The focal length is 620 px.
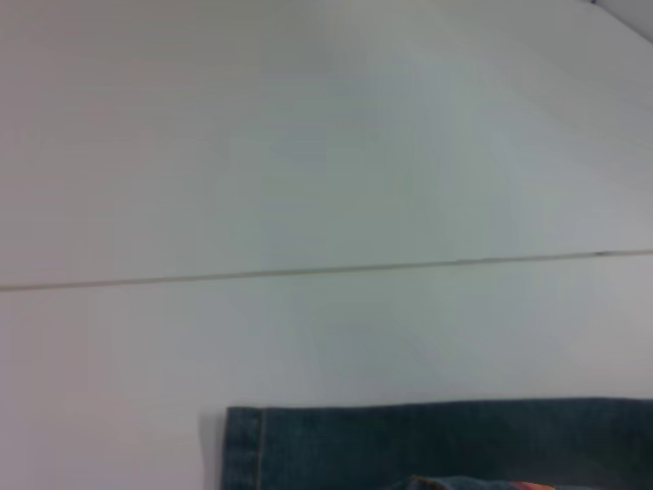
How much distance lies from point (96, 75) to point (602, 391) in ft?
1.400

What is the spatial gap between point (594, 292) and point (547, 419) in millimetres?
138

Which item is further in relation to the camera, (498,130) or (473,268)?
(498,130)

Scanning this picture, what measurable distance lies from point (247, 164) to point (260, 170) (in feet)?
0.037

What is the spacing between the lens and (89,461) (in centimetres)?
26.9

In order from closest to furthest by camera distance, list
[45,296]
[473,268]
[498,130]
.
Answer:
[45,296]
[473,268]
[498,130]

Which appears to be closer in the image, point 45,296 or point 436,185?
point 45,296

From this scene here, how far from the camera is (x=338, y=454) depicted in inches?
11.71

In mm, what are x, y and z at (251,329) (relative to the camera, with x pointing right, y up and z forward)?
(-38, -45, 345)

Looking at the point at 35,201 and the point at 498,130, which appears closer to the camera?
the point at 35,201

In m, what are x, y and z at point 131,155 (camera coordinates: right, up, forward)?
(-0.130, 0.064, 0.430)

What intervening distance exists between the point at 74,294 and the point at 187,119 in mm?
193

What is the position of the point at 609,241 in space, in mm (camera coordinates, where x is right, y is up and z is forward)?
(230, 5, 498)

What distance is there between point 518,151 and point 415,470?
36.0cm

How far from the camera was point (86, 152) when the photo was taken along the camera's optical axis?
42.1 cm

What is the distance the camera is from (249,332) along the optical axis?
13.49 inches

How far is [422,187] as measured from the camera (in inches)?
19.29

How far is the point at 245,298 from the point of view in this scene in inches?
14.18

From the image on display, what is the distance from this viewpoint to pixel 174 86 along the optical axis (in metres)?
0.511

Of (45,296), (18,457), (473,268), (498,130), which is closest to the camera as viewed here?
(18,457)

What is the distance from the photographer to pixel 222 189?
1.405 ft

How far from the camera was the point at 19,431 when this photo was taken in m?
0.276

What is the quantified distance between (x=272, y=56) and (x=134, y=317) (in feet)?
1.132
